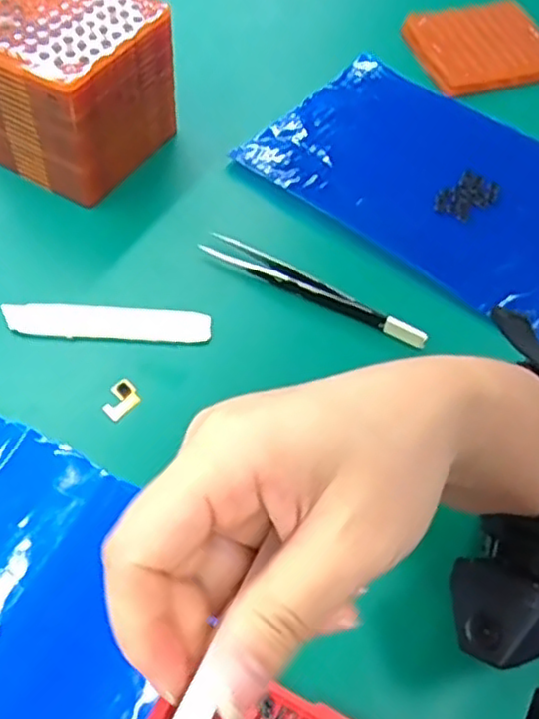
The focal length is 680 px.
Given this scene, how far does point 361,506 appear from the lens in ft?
0.574

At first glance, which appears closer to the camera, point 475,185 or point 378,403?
point 378,403

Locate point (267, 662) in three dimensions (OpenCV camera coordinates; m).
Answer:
(-0.001, 0.071, 0.160)

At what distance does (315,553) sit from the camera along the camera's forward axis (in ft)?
0.556

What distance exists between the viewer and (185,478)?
170 millimetres

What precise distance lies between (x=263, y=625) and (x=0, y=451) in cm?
18.4

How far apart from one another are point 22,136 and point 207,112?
13.8 centimetres

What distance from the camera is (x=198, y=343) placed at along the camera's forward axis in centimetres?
33.9

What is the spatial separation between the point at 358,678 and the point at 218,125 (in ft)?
1.143

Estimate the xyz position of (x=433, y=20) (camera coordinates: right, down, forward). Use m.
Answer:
(0.118, -0.245, 0.492)

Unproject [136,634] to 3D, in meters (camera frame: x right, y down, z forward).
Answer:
(-0.033, 0.068, 0.168)

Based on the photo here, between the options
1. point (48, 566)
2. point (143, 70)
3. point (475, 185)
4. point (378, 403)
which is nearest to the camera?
point (378, 403)

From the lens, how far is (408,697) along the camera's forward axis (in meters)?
0.258

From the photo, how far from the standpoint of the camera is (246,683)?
15.5 cm

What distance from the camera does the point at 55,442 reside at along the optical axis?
30.5cm

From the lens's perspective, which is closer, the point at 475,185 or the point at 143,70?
the point at 143,70

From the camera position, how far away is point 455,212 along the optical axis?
401 millimetres

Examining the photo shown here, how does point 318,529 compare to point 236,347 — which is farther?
point 236,347

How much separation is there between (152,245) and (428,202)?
0.164 metres

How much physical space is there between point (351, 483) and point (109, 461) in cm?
15.7

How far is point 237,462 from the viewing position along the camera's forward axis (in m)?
0.171

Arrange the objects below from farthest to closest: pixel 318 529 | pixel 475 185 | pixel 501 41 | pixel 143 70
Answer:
pixel 501 41, pixel 475 185, pixel 143 70, pixel 318 529

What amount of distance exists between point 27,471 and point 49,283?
0.107m
